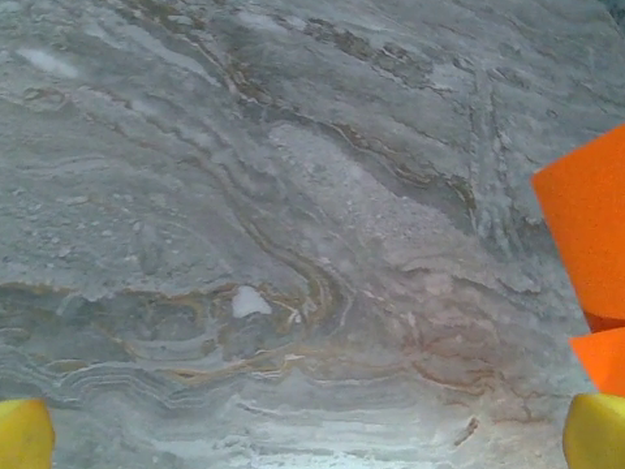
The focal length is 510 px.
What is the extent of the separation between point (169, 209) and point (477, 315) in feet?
0.689

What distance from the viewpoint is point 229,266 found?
0.281m

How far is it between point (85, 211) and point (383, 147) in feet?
0.692

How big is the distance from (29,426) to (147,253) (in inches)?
7.25

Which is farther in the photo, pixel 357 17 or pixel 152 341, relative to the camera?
pixel 357 17

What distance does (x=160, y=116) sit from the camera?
0.999 ft

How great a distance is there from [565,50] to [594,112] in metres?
0.086

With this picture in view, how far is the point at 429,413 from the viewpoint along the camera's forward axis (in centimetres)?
29.5

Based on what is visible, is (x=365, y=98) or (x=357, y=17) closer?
(x=365, y=98)

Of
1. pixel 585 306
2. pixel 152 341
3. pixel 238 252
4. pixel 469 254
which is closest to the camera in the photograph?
pixel 152 341

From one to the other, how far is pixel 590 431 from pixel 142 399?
0.647ft

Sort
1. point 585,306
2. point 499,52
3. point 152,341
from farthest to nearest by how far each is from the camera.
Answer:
point 499,52
point 585,306
point 152,341

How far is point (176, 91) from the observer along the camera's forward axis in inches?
12.53

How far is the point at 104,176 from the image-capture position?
273 mm

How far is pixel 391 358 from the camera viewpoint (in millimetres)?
300

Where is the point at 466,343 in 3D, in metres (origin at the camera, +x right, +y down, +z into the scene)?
(0.098, 0.069, 0.329)

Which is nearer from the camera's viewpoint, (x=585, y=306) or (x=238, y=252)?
(x=238, y=252)

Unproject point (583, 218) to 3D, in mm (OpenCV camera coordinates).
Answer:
(156, -9, 297)

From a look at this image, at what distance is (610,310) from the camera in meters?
0.295

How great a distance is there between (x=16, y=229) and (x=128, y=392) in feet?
0.313

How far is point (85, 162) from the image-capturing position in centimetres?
27.2

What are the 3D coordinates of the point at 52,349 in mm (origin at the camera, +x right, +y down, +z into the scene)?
(-117, 52, 226)

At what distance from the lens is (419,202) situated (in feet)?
1.203
